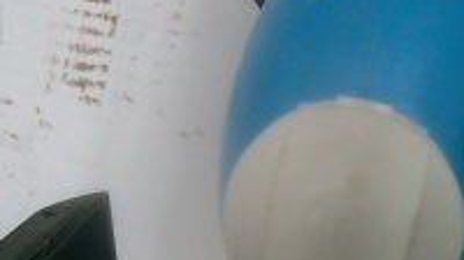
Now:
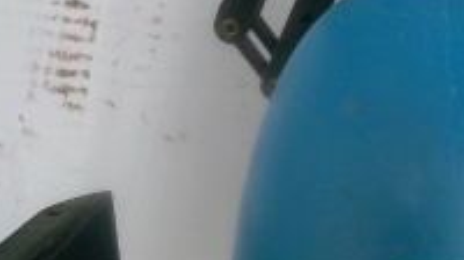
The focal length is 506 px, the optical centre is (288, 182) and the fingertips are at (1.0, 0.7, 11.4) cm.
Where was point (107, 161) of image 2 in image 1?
[123, 156]
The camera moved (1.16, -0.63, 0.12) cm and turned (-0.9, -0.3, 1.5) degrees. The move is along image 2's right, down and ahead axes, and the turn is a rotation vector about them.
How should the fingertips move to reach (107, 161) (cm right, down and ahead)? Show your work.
In image 1: (123, 156)
Lens distortion: small
With the camera's turn undone = (123, 156) rotated by (0.9, 0.3, -1.5) degrees = (125, 152)
Disparity in x = 125 - 107 = 18 px
Pixels from centre = 125 - 288 = -163 px
Depth = (focal length * move right - pixels from centre * move ahead) / disparity = (506 * 1.16 - (-163) * 0.12) / 18 = (586.96 - (-19.56)) / 18 = 606.52 / 18 = 33.7 cm
Right of the camera = (x - centre x) * depth / focal length = (107 - 288) * 33.7 / 506 = -12.1 cm
Down from the camera = (y - centre y) * depth / focal length = (161 - 182) * 33.7 / 506 = -1.4 cm
From the fingertips = (right, down, depth) - fingertips = (-12.1, -1.4, 33.7) - (1.0, 0.7, 11.4) = (-13.1, -2.1, 22.3) cm
Would closing now pinch that exact spot? no
